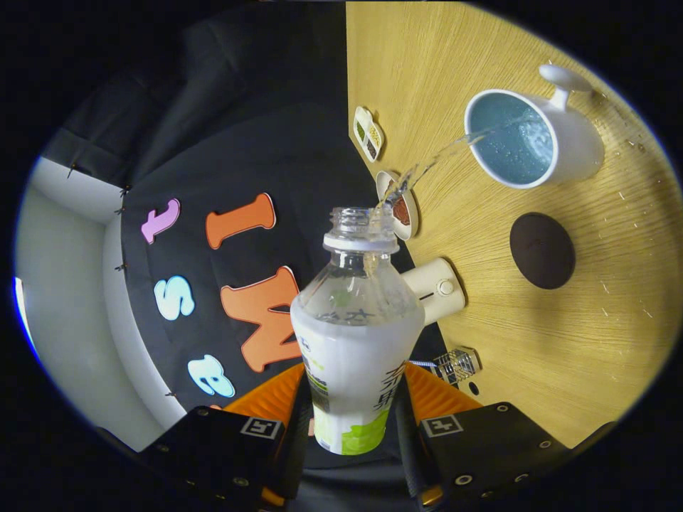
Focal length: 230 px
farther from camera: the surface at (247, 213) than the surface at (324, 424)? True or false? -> true
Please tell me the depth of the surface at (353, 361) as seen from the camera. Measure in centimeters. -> 8.1 centimetres
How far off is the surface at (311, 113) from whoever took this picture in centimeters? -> 84.6 centimetres
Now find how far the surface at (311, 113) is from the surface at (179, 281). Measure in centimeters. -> 101.8 centimetres
